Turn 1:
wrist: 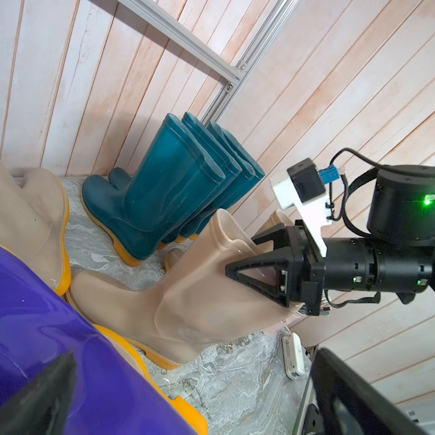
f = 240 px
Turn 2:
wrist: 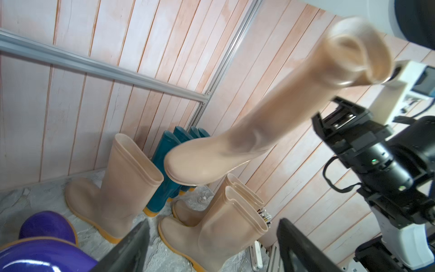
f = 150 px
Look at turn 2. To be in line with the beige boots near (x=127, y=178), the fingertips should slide 199 mm left.
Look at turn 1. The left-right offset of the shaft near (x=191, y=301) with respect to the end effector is 4 mm left.
